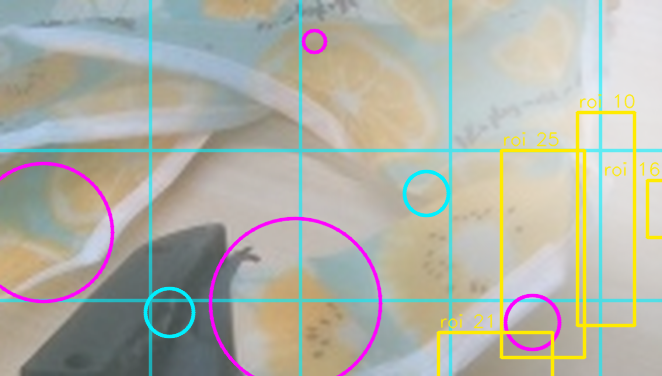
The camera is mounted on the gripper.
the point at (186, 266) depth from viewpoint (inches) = 3.5
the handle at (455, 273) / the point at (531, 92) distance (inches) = 3.0
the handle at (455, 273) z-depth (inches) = 6.5
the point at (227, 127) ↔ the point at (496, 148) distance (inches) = 3.2
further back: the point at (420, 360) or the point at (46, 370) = point at (420, 360)
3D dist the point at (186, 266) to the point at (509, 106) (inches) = 5.8
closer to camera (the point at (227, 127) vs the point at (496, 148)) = point at (496, 148)
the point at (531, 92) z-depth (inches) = 8.5
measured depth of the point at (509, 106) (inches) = 8.4
